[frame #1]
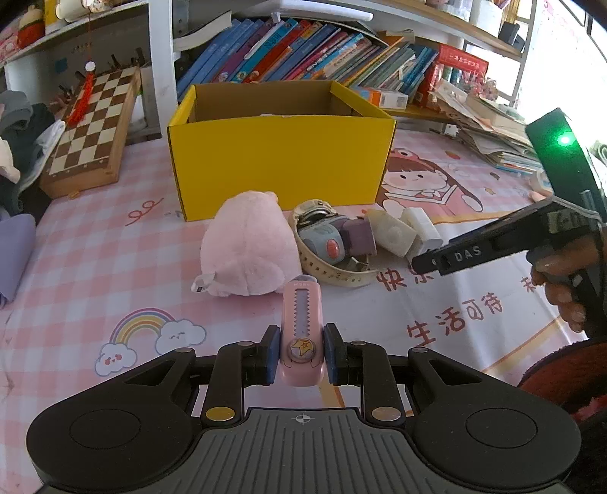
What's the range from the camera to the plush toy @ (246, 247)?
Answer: 19.6 cm
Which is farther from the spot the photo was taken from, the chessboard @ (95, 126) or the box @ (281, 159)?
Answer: the chessboard
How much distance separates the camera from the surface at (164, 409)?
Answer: 5.7 cm
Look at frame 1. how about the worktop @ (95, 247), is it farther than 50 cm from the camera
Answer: no
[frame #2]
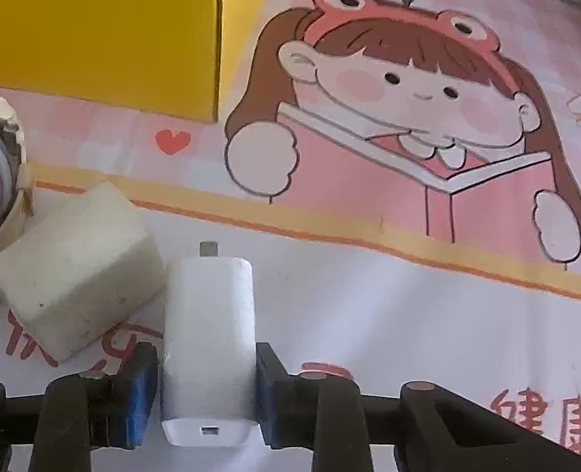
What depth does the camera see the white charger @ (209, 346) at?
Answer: 11.9 cm
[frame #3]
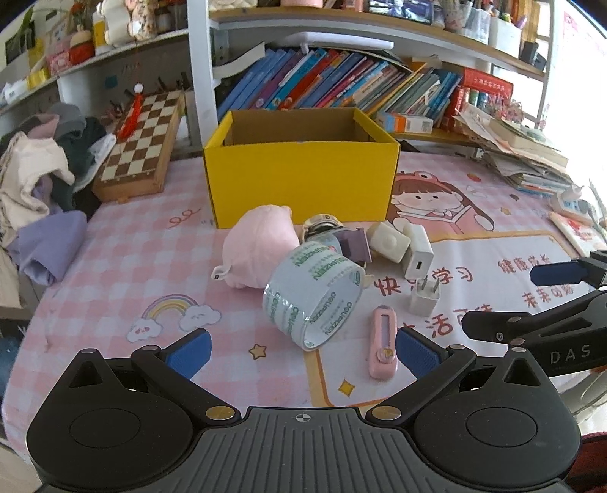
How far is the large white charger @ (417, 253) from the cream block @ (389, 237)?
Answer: 3.6 cm
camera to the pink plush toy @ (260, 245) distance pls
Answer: 25.1 cm
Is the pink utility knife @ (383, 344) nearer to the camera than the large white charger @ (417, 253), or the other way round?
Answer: the pink utility knife
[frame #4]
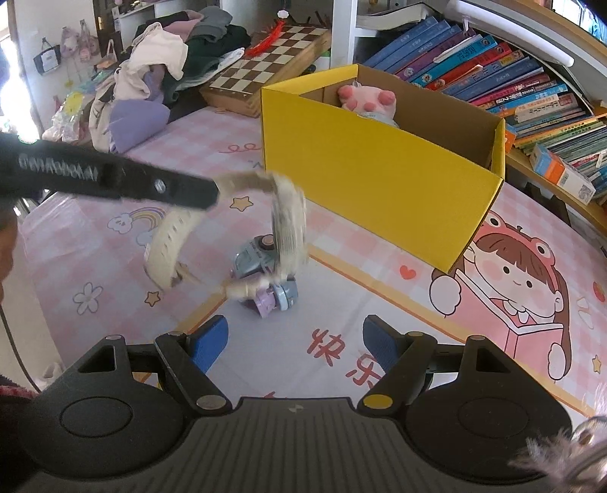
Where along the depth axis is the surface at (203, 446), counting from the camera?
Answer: 4.3 cm
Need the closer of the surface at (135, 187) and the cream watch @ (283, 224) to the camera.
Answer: the surface at (135, 187)
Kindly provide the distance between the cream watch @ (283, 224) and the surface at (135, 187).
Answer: 7.8 cm
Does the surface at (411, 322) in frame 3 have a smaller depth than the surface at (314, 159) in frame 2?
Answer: no
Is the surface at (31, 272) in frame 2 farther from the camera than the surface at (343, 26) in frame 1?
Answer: no
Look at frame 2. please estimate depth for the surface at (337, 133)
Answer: 24.3 cm
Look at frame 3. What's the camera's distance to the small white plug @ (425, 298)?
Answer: 25.9 cm
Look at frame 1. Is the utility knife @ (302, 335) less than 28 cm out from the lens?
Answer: yes
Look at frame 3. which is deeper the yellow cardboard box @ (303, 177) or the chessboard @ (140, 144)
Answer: the chessboard
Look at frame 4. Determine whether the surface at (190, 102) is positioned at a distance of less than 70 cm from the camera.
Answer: yes
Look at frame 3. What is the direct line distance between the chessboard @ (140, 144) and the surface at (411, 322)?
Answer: 55.0 cm
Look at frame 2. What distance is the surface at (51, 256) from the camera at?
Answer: 13.9 cm
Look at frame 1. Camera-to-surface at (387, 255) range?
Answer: 29.6 cm
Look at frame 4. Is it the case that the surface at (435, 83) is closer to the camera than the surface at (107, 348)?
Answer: no
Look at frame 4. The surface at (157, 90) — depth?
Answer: 45.6 cm
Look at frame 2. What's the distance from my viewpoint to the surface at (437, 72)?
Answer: 28.6 cm
